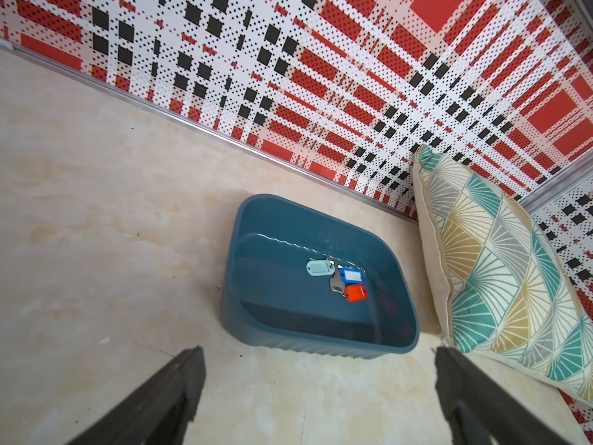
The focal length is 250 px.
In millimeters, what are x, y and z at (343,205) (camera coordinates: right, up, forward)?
(102, 34, 517)

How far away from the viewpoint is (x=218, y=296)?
0.928ft

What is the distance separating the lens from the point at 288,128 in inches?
20.27

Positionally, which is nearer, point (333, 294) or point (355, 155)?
point (333, 294)

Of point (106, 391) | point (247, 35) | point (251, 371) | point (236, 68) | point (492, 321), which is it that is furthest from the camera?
point (236, 68)

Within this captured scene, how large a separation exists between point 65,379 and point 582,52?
0.816 m

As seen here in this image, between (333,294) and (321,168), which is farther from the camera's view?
(321,168)

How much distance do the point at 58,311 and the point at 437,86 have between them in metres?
0.604

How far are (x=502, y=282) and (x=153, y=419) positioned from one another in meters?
0.422

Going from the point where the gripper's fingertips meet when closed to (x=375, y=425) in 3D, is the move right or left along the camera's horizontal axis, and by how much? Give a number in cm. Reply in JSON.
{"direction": "right", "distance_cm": 8.1}

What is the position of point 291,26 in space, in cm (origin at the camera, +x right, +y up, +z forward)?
(-0.6, 28.7, 38.9)

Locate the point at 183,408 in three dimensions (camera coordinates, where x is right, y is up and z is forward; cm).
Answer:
(-4.0, -6.2, 9.3)

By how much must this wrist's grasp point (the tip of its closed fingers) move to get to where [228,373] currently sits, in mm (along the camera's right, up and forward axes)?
(-71, -83, 147)

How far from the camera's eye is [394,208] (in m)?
0.661

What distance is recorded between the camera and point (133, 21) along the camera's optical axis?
38.5 centimetres

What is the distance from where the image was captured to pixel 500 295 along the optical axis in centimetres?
32.5

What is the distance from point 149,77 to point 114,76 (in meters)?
0.051

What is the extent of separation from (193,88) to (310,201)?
0.914ft

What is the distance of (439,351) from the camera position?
0.089 meters

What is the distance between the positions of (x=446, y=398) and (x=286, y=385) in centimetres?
21.1

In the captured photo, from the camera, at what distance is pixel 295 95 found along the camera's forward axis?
467 mm

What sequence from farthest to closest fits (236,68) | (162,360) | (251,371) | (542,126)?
(542,126) > (236,68) > (251,371) > (162,360)

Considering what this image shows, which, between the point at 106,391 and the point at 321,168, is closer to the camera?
the point at 106,391

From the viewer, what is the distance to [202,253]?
0.306 m

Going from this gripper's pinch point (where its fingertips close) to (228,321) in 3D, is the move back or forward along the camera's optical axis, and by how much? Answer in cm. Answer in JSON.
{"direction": "forward", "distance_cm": 14.9}

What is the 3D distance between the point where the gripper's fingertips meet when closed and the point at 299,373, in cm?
20.5

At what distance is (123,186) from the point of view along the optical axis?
0.312 m
